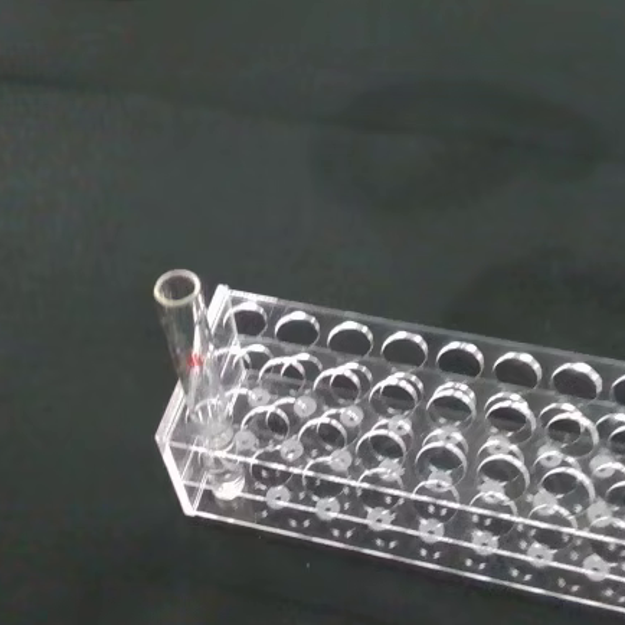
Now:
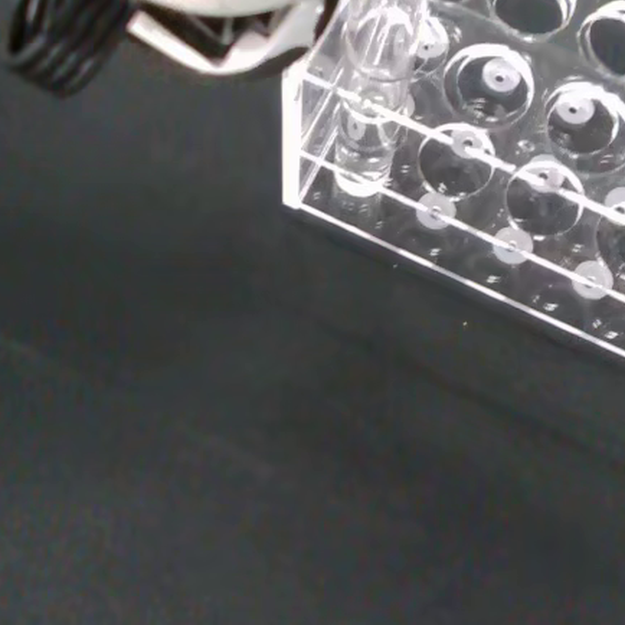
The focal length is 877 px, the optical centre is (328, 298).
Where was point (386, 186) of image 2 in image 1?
[243, 491]
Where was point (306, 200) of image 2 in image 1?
[199, 509]
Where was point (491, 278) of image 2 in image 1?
[320, 533]
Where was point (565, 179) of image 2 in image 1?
[335, 464]
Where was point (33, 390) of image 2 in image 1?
out of view
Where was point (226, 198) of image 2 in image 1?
[148, 519]
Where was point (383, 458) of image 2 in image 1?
out of view
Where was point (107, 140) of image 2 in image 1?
[70, 500]
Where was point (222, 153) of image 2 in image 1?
[143, 492]
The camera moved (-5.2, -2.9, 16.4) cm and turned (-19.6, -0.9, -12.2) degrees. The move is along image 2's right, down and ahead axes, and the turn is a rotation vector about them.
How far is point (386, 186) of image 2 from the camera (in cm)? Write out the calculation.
In image 1: (243, 491)
Lens distortion: small
Without the rotation = (243, 491) rotated by (19.6, 0.9, 12.2) degrees = (251, 169)
Disparity in x = 251 - 386 = -135 px
Pixels from centre = 251 - 328 = -77 px
Depth = (focal length * move right - pixels from centre * move ahead) / disparity = (877 * (-5.2) - (-77) * 16.4) / (-135) = (-4560.4 - (-1262.8)) / (-135) = -3297.6 / (-135) = 24.4 cm
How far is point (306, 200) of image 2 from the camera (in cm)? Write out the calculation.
In image 1: (199, 509)
Lens distortion: small
Without the rotation = (199, 509) rotated by (19.6, 0.9, 12.2) degrees = (206, 177)
Disparity in x = 206 - 306 = -100 px
Pixels from centre = 206 - 328 = -122 px
Depth = (focal length * move right - pixels from centre * move ahead) / disparity = (877 * (-5.2) - (-122) * 16.4) / (-100) = (-4560.4 - (-2000.8)) / (-100) = -2559.6 / (-100) = 25.6 cm
